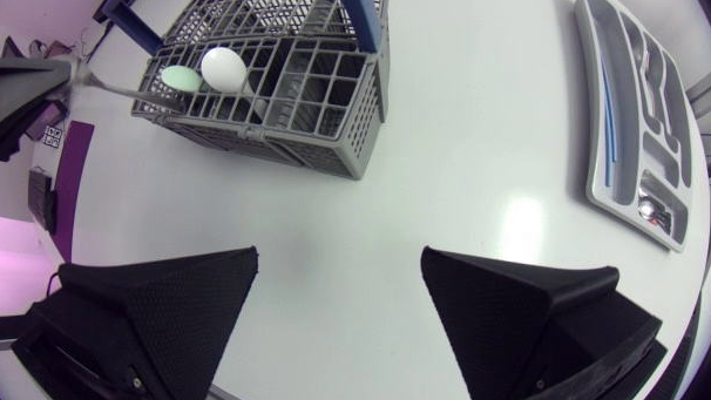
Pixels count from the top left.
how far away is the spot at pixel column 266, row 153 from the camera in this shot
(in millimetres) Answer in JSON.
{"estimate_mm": 236}
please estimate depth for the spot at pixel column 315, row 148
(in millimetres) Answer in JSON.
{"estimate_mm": 164}
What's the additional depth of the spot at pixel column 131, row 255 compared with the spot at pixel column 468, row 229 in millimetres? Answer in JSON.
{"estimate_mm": 58}
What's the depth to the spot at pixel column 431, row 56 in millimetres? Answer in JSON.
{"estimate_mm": 265}
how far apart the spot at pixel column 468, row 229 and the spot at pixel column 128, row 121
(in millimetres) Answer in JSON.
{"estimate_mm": 550}
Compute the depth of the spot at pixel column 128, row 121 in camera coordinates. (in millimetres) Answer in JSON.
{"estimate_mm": 334}
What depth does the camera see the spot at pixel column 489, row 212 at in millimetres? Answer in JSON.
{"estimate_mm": 238}
